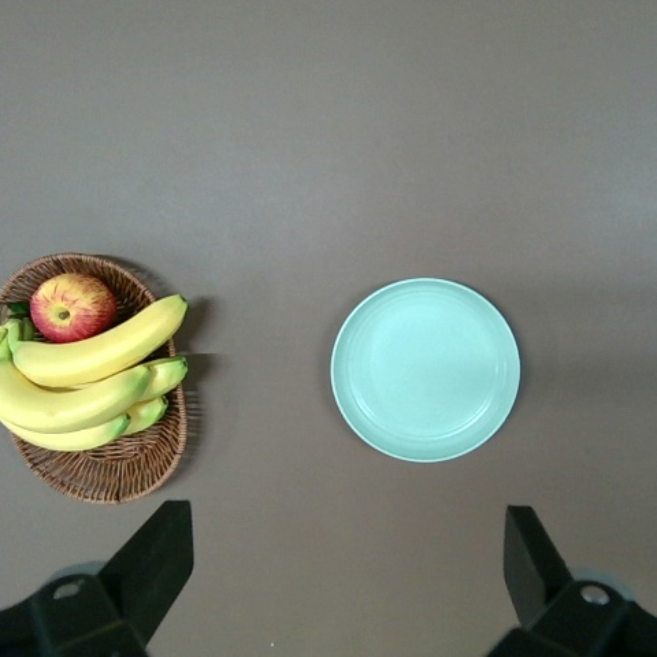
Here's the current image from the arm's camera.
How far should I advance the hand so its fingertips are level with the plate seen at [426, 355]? ~414 millimetres
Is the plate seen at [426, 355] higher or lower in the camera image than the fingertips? higher
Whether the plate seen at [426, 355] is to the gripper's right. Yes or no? yes
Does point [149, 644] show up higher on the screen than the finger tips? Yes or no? no
